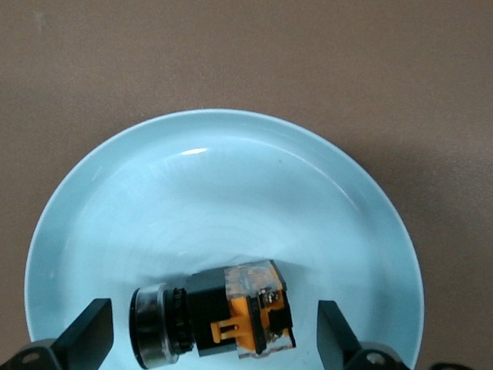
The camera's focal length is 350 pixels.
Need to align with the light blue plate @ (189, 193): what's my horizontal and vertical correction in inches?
0.5 in left; 2.4 in up
